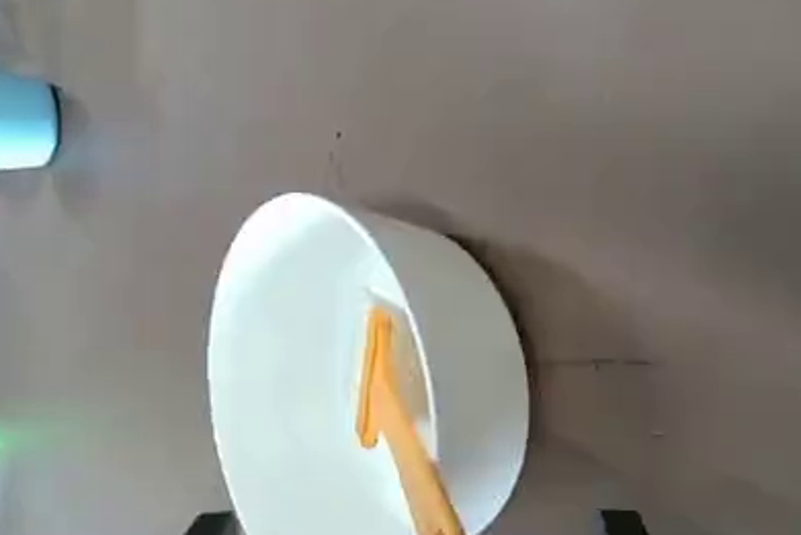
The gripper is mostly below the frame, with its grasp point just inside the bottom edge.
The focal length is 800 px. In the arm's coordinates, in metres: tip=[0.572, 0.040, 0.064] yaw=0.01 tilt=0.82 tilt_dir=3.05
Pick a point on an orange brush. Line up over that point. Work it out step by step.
Orange brush: at (412, 464)
Spot straight below the gripper: (625, 458)
Offset right in the image ≈ -0.029 m
Offset up in the image ≈ 0.002 m
Image right, in the arm's axes = (cos(yaw), sin(yaw)) = (cos(0.01), sin(0.01)) = (1.000, 0.010)
Image up, in the arm's axes = (-sin(yaw), cos(yaw)) = (-0.010, 1.000)
Move = offset right × image right + offset up × image up = -0.029 × (1.000, 0.010) + 0.002 × (-0.010, 1.000) = (-0.029, 0.002) m
New position = tip + move = (0.572, 0.040) + (-0.029, 0.002) = (0.543, 0.042) m
Distance to move = √((-0.029)² + 0.002²) = 0.029 m
Lined up before moving (within 0.02 m)? 0.029 ≥ 0.02, so no
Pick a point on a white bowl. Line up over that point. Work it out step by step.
White bowl: at (302, 431)
Spot straight below the gripper: (625, 458)
Offset right in the image ≈ -0.119 m
Offset up in the image ≈ -0.012 m (as if seen from straight overhead; perspective puts the point's pixel above the landing spot)
Image right, in the arm's axes = (cos(yaw), sin(yaw)) = (cos(0.01), sin(0.01)) = (1.000, 0.010)
Image up, in the arm's axes = (-sin(yaw), cos(yaw)) = (-0.010, 1.000)
Move = offset right × image right + offset up × image up = -0.119 × (1.000, 0.010) + (-0.012) × (-0.010, 1.000) = (-0.119, -0.013) m
New position = tip + move = (0.572, 0.040) + (-0.119, -0.013) = (0.453, 0.027) m
Distance to move = √((-0.119)² + (-0.013)²) = 0.120 m
Lined up before moving (within 0.02 m)? 0.120 ≥ 0.02, so no
